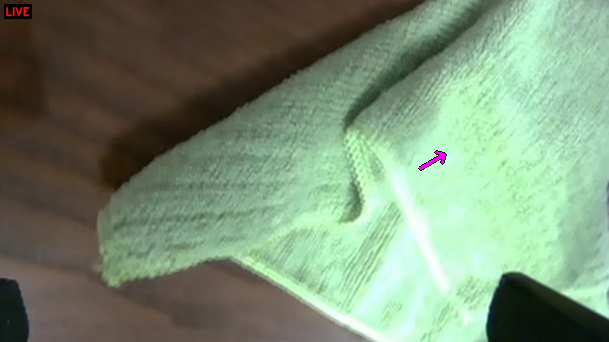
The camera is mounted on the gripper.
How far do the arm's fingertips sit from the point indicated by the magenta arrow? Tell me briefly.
Around 11.3cm, I'd say.
